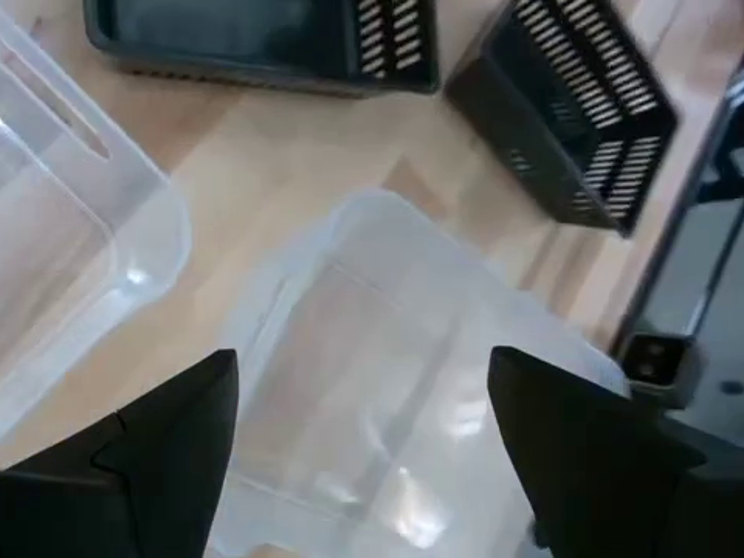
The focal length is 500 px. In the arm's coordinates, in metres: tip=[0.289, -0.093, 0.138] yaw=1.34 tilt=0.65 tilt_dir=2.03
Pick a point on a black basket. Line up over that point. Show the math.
Black basket: pixel (555, 92)
Where the gripper would land: (184, 338)
Offset right in the picture ≈ 0.267 m
Offset up in the picture ≈ 0.172 m
Picture right, in the arm's axes = (cos(yaw), sin(yaw)) = (cos(1.34), sin(1.34)) = (0.229, 0.973)
Picture up, in the arm's axes = (-sin(yaw), cos(yaw)) = (-0.973, 0.229)
Move = offset right × picture right + offset up × picture up = 0.267 × (0.229, 0.973) + 0.172 × (-0.973, 0.229) = (-0.106, 0.299) m
Goal = tip + move = (0.289, -0.093) + (-0.106, 0.299) = (0.183, 0.206) m
Length of the move = √((-0.106)² + 0.299²) = 0.317 m
Lined up before moving (within 0.02 m)? 0.317 ≥ 0.02, so no
